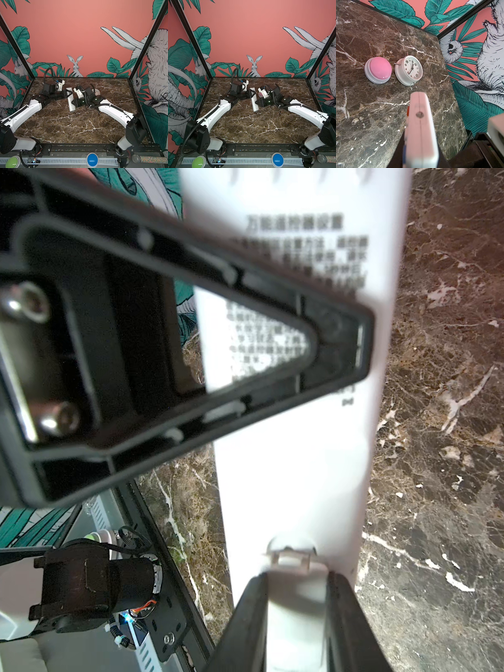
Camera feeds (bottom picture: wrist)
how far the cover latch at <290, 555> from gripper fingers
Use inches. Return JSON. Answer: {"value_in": 0.6}
